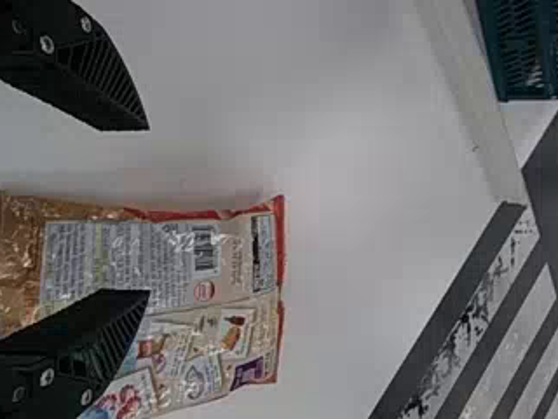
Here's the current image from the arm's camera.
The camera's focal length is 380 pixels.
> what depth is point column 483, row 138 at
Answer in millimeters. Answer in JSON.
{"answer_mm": 527}
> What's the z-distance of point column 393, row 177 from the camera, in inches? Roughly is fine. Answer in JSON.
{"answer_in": 18}
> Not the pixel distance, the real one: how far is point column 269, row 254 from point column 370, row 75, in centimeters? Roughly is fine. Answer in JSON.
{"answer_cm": 22}
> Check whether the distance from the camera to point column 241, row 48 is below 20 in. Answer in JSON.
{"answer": true}
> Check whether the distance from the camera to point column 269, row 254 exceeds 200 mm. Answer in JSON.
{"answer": true}
